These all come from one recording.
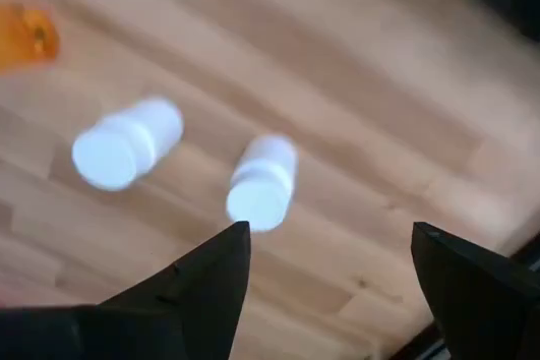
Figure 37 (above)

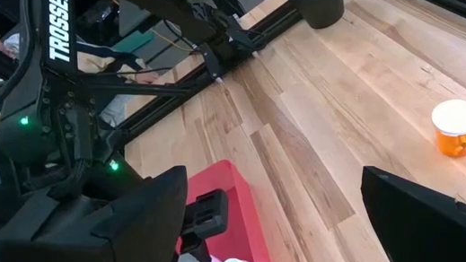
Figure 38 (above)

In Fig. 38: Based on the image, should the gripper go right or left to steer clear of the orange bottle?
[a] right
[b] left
[b] left
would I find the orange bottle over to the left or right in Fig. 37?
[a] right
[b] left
[b] left
